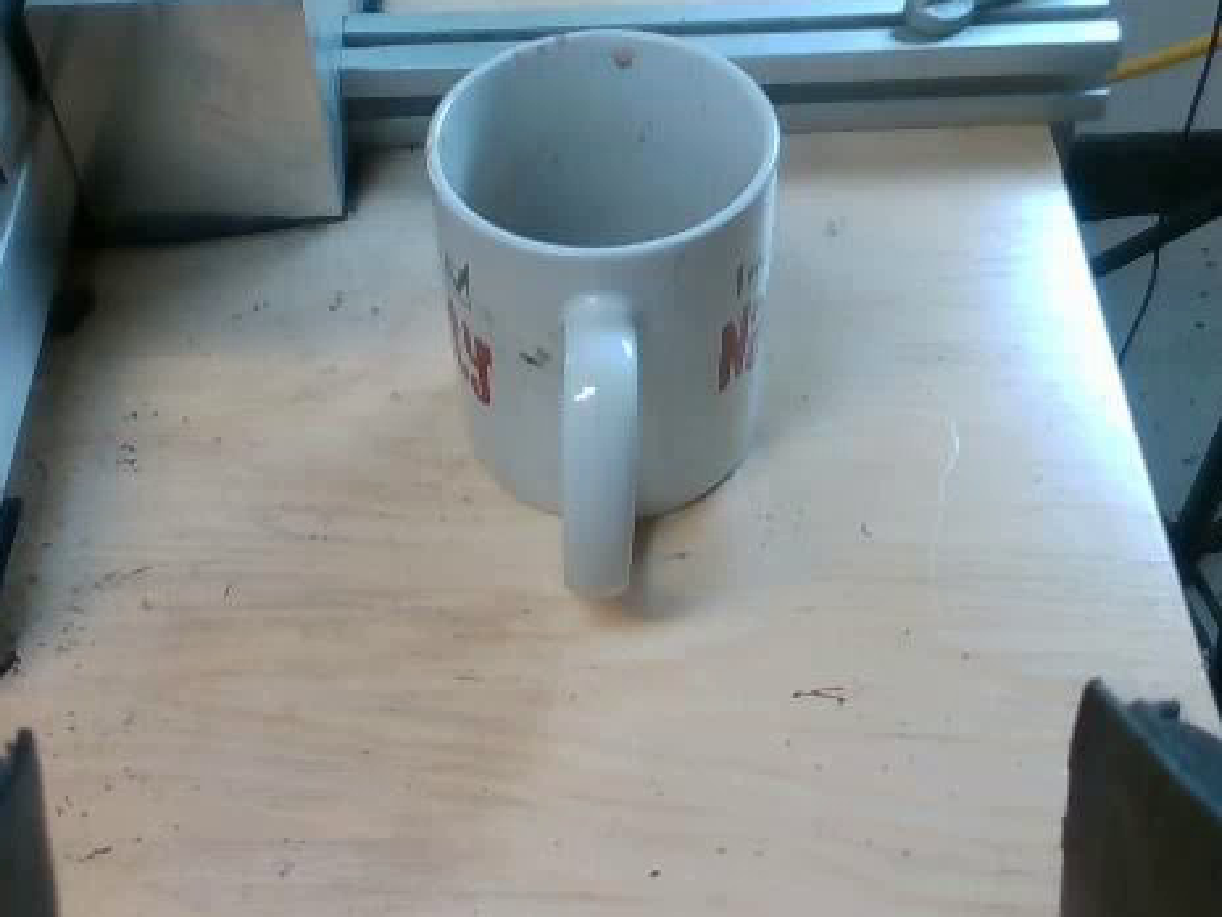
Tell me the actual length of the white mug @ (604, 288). ~0.142m
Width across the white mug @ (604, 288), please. ~0.077m
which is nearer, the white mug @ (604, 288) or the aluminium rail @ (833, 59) The white mug
